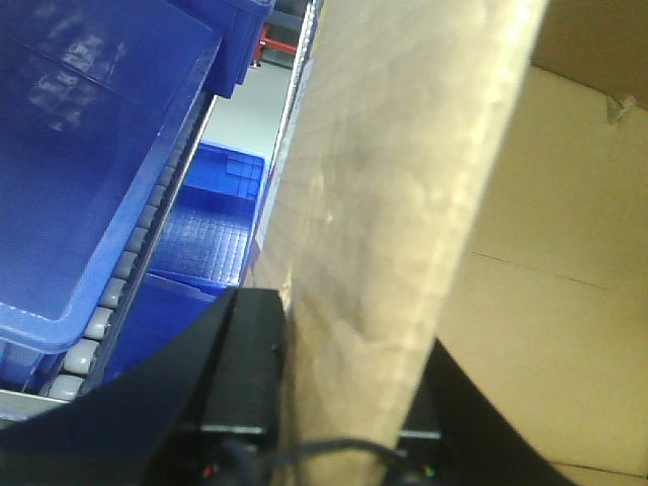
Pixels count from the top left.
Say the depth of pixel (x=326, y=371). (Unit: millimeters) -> The depth is 79 millimeters.
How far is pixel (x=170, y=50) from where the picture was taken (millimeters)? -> I'd say 688 millimeters.
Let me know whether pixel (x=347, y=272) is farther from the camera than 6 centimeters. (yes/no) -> yes
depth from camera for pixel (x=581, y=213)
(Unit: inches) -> I'd estimate 13.9 inches.
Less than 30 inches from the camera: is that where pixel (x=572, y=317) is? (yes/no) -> yes
